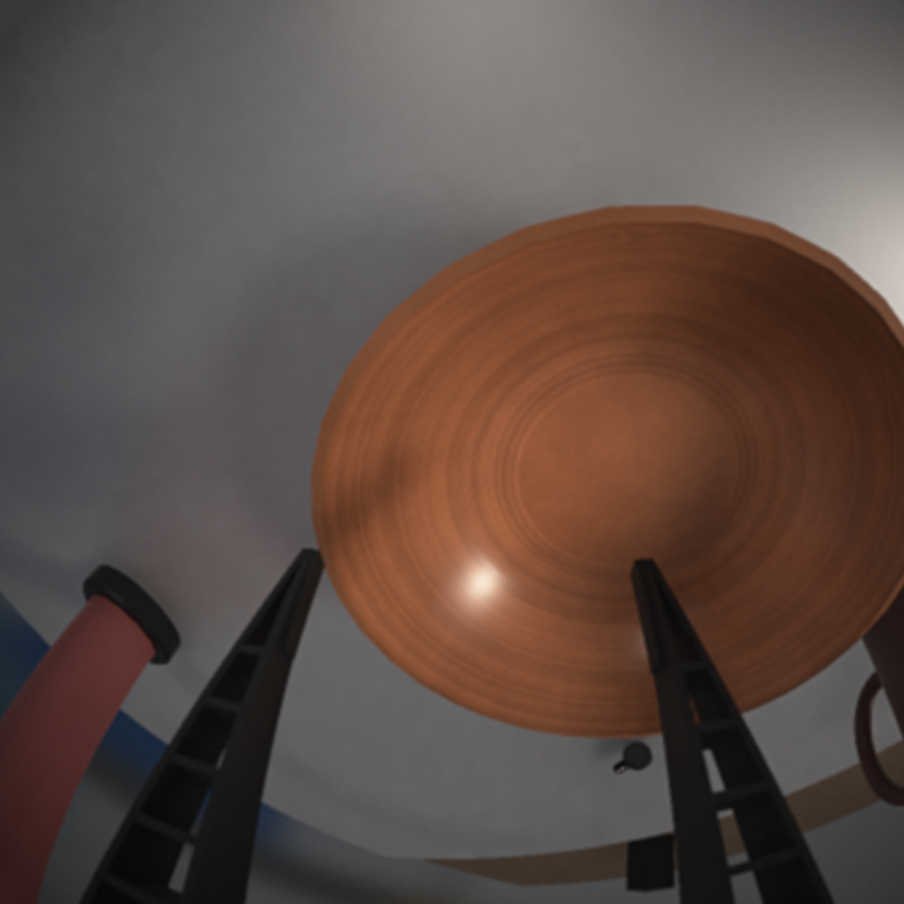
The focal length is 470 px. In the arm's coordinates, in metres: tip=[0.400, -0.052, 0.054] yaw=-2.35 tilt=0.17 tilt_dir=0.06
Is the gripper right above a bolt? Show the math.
Bolt: pixel (633, 758)
Where the gripper would land: (510, 429)
Error right in the image ≈ 0.085 m
Error up in the image ≈ -0.208 m
Image right, in the arm's axes = (cos(yaw), sin(yaw)) = (cos(-2.35), sin(-2.35)) = (-0.703, -0.711)
Image up, in the arm's axes = (-sin(yaw), cos(yaw)) = (0.711, -0.703)
Move = error right × image right + error up × image up = 0.085 × (-0.703, -0.711) + (-0.208) × (0.711, -0.703) = (-0.208, 0.086) m
New position = tip + move = (0.400, -0.052) + (-0.208, 0.086) = (0.192, 0.034) m
Distance to move = √((-0.208)² + 0.086²) = 0.225 m
Lined up (within 0.02 m)? 0.225 ≥ 0.02, so no
